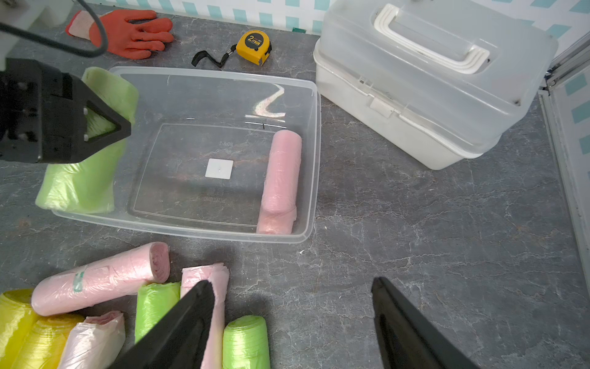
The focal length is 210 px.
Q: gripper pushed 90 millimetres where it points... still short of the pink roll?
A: yes
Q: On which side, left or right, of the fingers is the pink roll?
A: left
